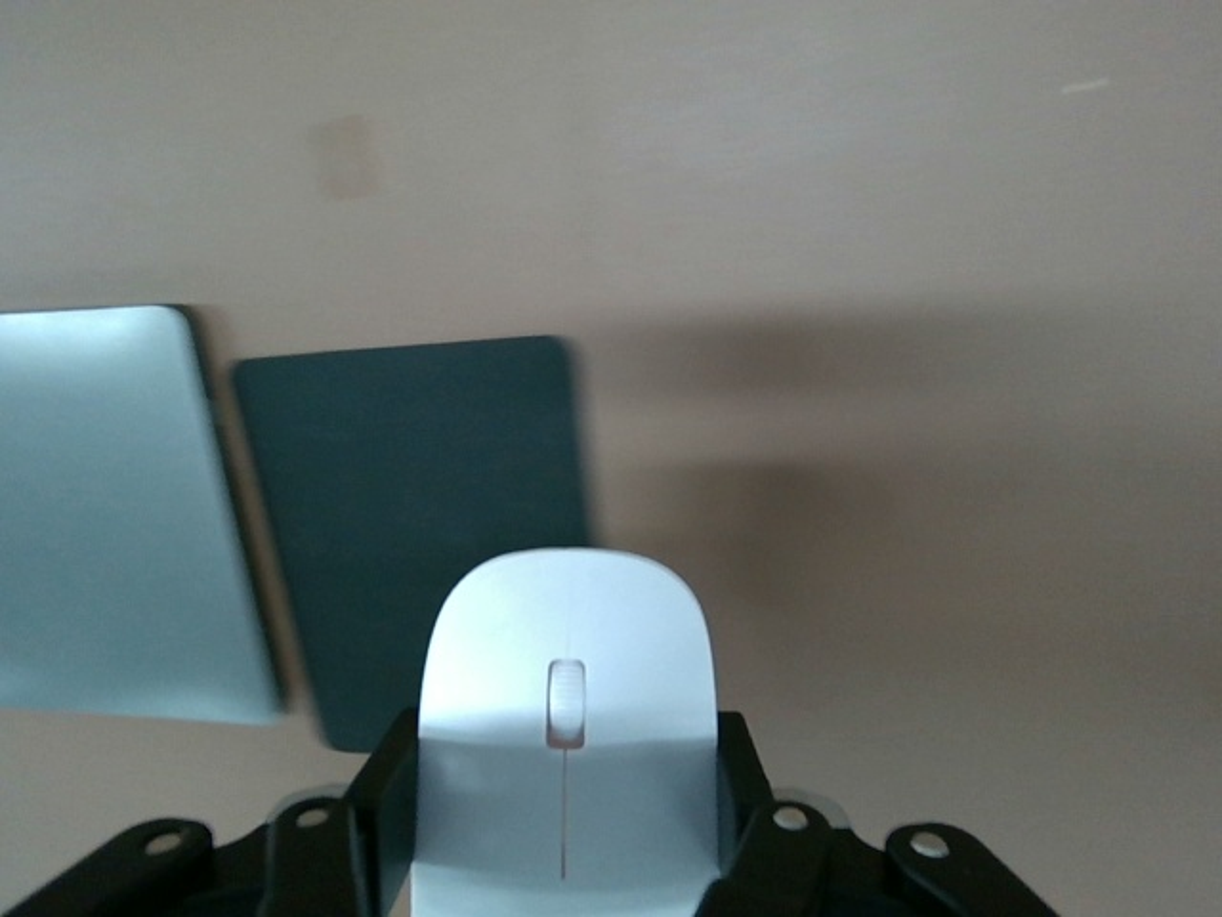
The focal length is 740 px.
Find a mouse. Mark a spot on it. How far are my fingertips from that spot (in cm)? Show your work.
Where the fingertips would meet: at (570, 746), depth ≈ 16.4 cm
Mouse: at (566, 788), depth ≈ 14.0 cm
Forward = object depth − fingertip depth = 14.0 − 16.4 = -2.4 cm
Right of the fingertips ≈ 0.1 cm
Down from the fingertips ≈ -0.1 cm
Total distance = √(forward² + right² + down²) = √((-2.4)² + 0.1² + (-0.1)²) = 2.4 cm
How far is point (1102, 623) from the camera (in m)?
0.296
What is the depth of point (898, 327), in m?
0.273
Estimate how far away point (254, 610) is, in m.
0.362
